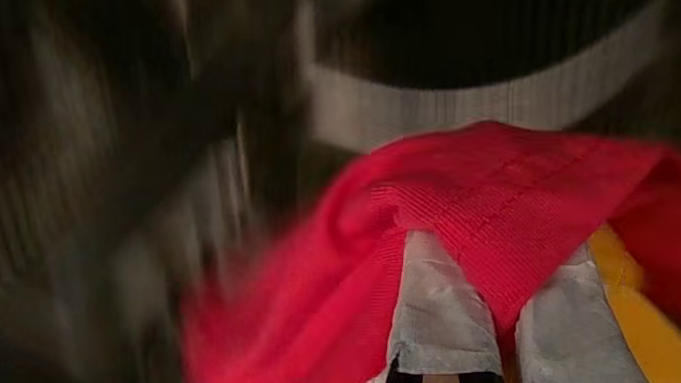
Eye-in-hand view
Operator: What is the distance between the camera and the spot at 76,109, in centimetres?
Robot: 44.1
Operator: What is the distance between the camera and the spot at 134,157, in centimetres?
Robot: 46.6
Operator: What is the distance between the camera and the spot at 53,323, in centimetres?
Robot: 37.6
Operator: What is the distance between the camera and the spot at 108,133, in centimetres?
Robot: 45.7
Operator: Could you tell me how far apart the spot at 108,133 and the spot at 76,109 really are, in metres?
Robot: 0.025
